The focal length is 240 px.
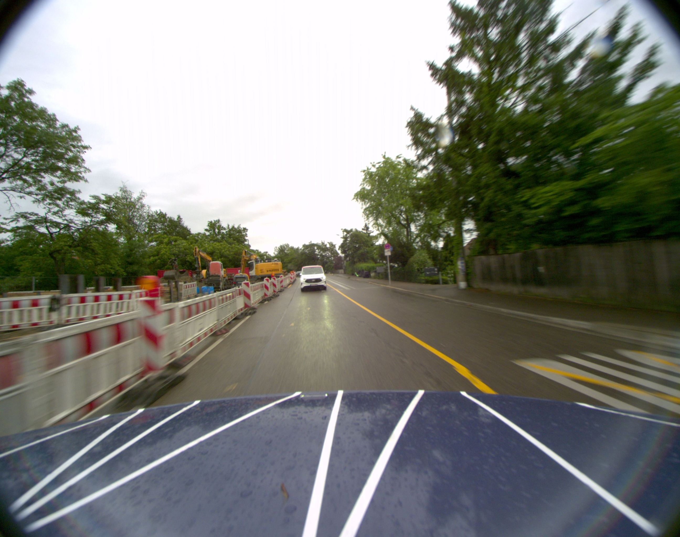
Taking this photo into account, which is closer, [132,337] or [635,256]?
[132,337]

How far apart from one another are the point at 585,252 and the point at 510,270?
263cm

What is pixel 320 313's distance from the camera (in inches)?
362

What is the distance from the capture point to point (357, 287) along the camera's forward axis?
19.4 metres

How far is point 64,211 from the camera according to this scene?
74.6 feet

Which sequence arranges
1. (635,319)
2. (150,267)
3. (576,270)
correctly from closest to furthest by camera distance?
(635,319) → (576,270) → (150,267)

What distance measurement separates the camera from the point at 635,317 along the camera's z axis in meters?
5.77

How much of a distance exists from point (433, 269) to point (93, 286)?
59.1ft

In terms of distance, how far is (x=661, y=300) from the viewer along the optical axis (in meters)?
5.53

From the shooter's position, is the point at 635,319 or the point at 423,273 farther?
the point at 423,273

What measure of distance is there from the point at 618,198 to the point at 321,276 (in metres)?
15.0

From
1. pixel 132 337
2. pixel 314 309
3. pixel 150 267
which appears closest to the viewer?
pixel 132 337

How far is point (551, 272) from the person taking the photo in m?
7.95

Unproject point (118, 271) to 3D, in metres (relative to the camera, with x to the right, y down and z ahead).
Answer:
(-24.80, 0.01, 26.64)

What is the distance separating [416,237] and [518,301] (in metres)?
19.5

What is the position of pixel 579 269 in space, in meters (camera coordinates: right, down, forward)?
(7.10, -0.05, 7.12)

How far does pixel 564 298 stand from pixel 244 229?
61808 millimetres

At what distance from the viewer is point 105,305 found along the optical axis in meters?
8.95

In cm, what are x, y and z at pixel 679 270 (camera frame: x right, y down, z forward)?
(740, -2, 523)

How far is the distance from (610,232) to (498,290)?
4.35 meters

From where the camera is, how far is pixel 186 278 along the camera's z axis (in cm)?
2307

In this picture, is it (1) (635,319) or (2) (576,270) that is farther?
(2) (576,270)

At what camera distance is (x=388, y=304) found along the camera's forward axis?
10.6 metres
